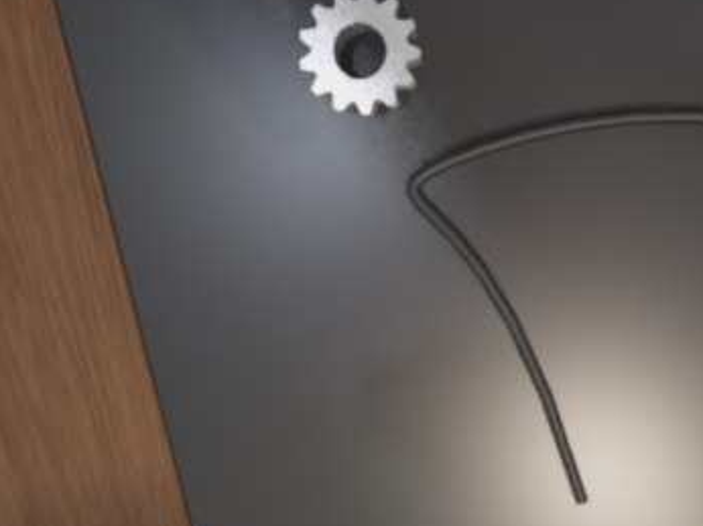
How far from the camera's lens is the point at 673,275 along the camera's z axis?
213 millimetres

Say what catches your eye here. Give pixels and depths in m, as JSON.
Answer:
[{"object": "gear", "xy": [348, 27], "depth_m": 0.198}]

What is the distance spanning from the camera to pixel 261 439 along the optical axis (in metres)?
0.23

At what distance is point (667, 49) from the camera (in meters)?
0.20

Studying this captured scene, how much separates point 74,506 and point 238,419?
1.02 meters

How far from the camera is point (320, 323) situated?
0.742 ft

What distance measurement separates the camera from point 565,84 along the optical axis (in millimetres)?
209

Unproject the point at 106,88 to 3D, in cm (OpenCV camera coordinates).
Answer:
(-6.5, -4.6, 22.3)

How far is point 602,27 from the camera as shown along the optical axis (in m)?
0.20

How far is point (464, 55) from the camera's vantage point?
210mm

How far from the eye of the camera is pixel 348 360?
0.23 m

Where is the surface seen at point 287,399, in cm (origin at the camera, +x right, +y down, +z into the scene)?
(-1.9, 4.0, 23.1)
